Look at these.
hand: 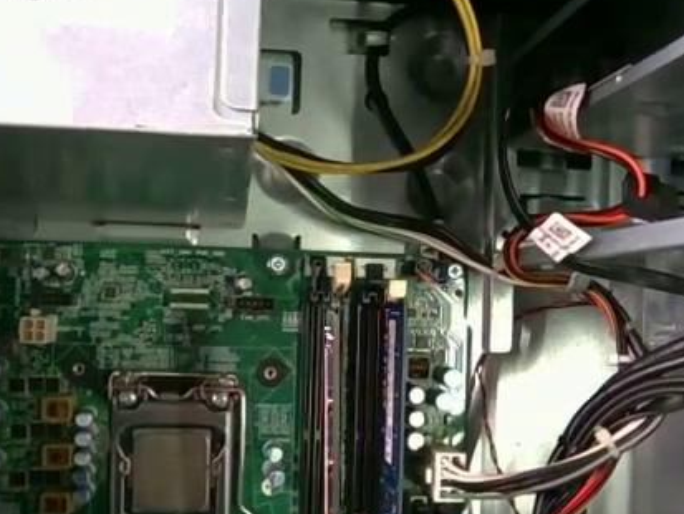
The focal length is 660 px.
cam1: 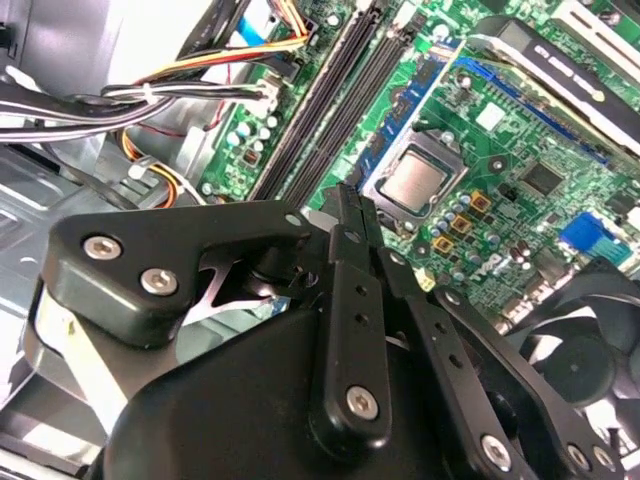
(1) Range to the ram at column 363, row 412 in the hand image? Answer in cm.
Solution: 26 cm
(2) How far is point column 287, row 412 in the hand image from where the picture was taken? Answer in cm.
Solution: 26 cm
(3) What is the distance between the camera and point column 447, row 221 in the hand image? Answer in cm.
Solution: 29 cm
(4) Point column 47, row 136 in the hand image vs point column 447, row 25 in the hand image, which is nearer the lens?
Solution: Point column 47, row 136 in the hand image
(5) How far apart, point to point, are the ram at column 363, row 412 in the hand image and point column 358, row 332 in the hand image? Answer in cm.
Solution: 3 cm
